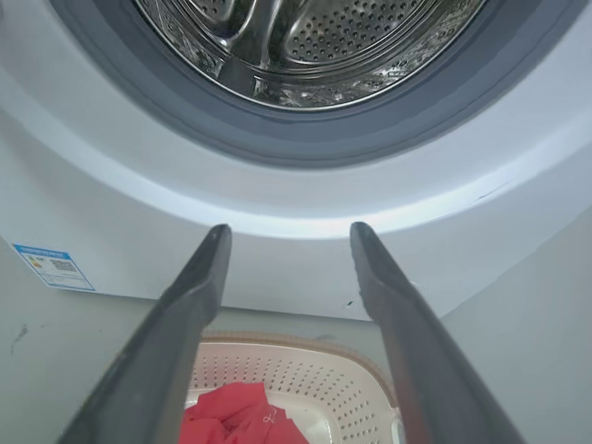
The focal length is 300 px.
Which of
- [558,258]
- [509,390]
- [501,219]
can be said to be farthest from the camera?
[558,258]

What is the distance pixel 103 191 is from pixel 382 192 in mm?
264

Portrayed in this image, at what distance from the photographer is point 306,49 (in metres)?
0.549

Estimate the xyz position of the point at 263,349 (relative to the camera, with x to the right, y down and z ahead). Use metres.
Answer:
(-0.036, 0.140, 0.338)

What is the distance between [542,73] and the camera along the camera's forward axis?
0.669 ft

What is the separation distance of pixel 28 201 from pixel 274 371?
1.071 feet

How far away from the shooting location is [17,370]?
15.76 inches

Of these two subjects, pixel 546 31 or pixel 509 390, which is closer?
pixel 546 31

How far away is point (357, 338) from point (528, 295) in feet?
1.314

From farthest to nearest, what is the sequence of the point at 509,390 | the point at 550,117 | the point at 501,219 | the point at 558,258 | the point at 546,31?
1. the point at 558,258
2. the point at 509,390
3. the point at 501,219
4. the point at 550,117
5. the point at 546,31

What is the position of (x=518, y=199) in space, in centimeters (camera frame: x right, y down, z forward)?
(20.1, -2.0, 26.9)

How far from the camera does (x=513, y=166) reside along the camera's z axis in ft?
0.837

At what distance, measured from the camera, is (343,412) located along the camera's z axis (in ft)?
1.298

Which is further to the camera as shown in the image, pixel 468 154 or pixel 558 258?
pixel 558 258

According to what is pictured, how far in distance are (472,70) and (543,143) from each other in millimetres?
91

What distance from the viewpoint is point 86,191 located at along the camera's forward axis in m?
0.281

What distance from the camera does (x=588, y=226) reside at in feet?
2.635

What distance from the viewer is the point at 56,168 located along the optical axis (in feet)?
0.854

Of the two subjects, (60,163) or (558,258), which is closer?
(60,163)

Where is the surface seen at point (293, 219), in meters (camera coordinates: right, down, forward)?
(-0.003, -0.002, 0.324)

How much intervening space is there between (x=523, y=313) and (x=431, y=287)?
13.60 inches

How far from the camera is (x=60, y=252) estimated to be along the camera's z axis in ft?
1.207

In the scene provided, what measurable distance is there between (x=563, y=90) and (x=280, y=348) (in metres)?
0.341
